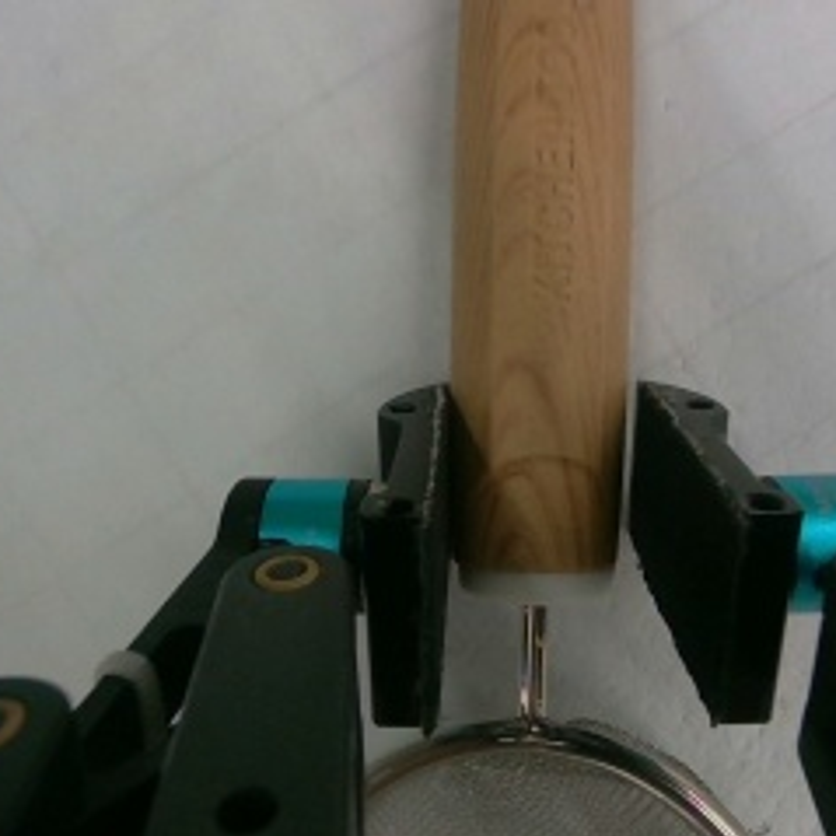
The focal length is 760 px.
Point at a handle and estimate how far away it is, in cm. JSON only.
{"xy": [543, 47], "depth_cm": 8.5}
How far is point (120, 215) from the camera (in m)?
0.111
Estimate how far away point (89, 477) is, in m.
0.111
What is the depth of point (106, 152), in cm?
11.1
